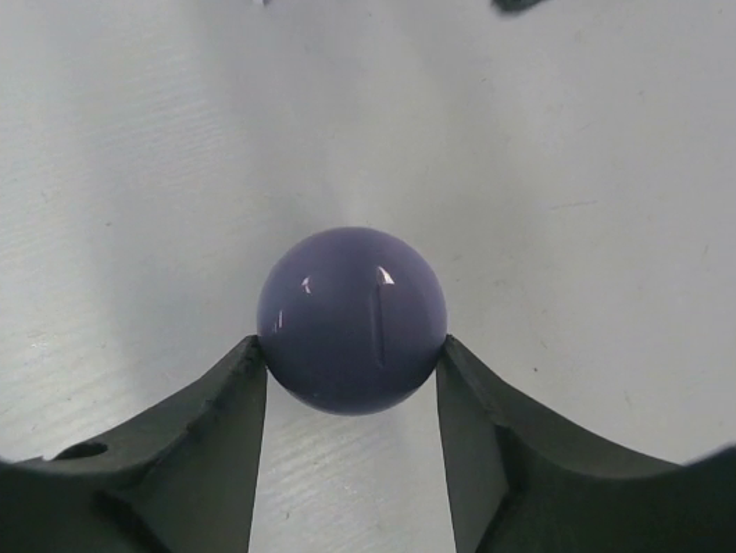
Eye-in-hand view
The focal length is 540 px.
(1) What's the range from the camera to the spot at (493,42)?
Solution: 24.4 cm.
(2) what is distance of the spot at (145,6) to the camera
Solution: 21.0 cm.
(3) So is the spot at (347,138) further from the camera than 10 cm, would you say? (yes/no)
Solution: Yes.
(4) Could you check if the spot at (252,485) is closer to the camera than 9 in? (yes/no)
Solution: Yes.
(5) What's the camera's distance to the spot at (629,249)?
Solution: 25.8 cm.
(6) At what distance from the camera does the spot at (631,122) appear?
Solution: 25.9 cm.
